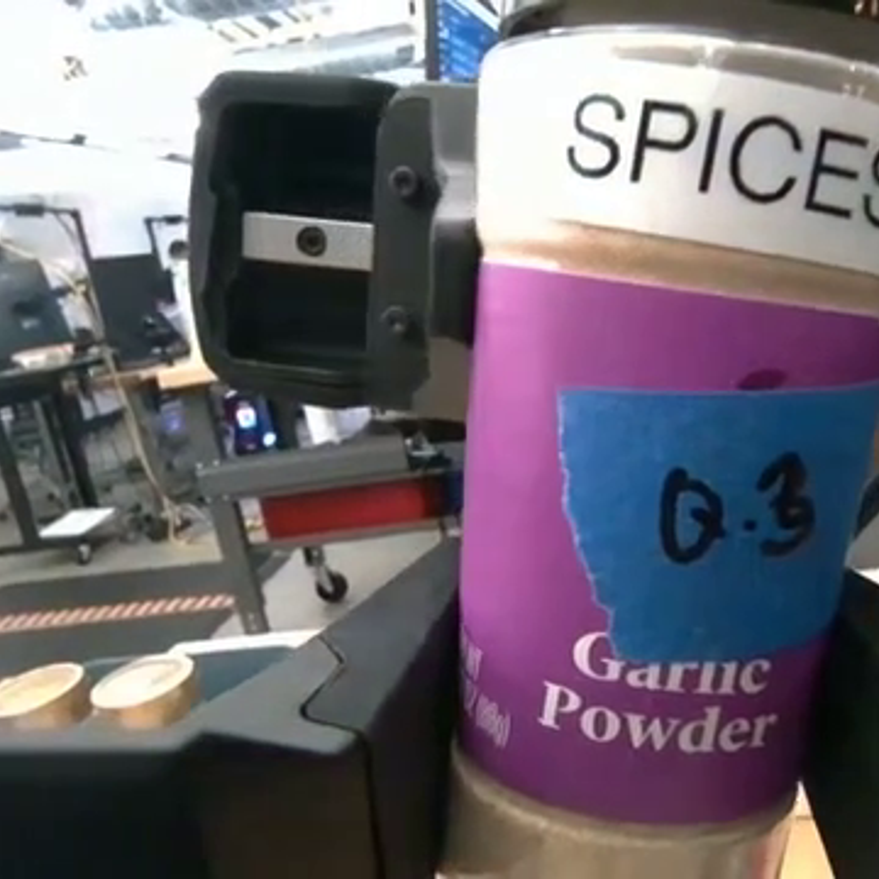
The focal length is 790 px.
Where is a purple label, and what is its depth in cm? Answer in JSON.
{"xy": [675, 404], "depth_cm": 6.6}
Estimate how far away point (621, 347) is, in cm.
6.6
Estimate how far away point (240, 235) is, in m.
0.153
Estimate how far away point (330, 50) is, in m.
4.381
